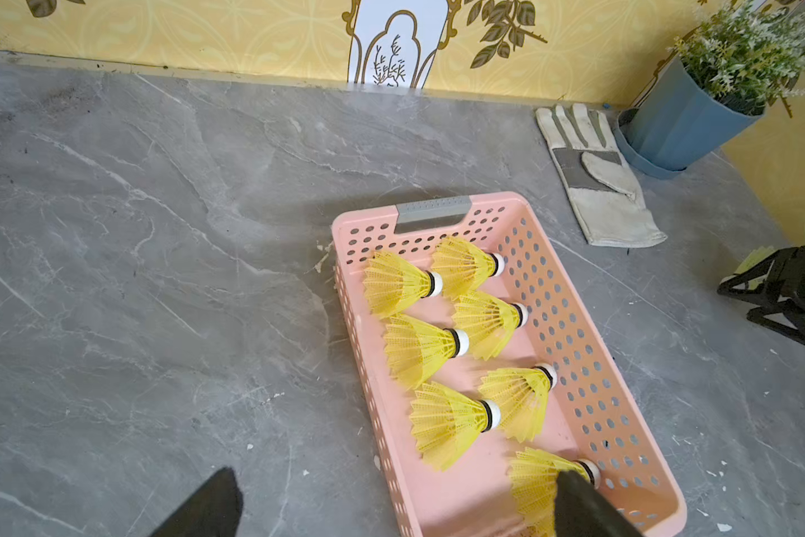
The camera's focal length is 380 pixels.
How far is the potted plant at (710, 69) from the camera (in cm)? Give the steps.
Physical size: about 14.4 cm
Edge pixels: (688, 33), (746, 126)
Size in pixels = sqrt((746 - 688)^2 + (126 - 33)^2) = 110 px
Depth = focal length * physical size / size in pixels = 380 * 14.4 / 110 = 49.7 cm
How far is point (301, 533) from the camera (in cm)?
28.9
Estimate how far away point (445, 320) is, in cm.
39.8
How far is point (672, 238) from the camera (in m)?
0.545
